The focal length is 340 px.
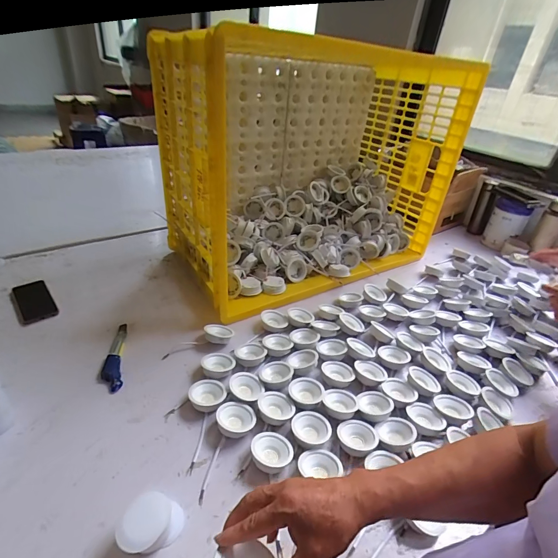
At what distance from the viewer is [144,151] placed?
211.7 cm

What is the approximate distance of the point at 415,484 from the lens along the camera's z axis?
1.121ft

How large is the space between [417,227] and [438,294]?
318mm

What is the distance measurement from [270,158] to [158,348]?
2.398ft

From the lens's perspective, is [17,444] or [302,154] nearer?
[17,444]

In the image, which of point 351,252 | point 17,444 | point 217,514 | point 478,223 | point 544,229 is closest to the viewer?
point 217,514

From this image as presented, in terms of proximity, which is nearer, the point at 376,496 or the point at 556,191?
the point at 376,496

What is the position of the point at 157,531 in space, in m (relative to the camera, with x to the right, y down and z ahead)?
(-0.162, 0.335, 0.450)

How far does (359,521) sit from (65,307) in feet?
2.817

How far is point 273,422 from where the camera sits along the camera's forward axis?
0.632m

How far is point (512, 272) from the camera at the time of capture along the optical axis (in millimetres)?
1261

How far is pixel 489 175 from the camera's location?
4.914 ft

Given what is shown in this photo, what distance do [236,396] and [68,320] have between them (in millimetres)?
492

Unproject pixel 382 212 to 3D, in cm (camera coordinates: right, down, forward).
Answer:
(38.6, -24.8, 126.7)

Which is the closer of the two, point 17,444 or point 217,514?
point 217,514

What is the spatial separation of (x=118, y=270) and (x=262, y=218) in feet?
1.575

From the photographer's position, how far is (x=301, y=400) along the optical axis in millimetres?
694

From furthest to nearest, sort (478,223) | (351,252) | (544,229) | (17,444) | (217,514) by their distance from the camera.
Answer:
(478,223) > (544,229) > (351,252) > (17,444) > (217,514)

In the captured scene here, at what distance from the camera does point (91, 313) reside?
89.1 centimetres

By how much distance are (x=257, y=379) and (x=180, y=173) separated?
57.9cm

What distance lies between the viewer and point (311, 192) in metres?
1.235

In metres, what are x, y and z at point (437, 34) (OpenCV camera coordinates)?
(0.732, -1.131, 1.568)

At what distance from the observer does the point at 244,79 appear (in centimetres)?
98.0
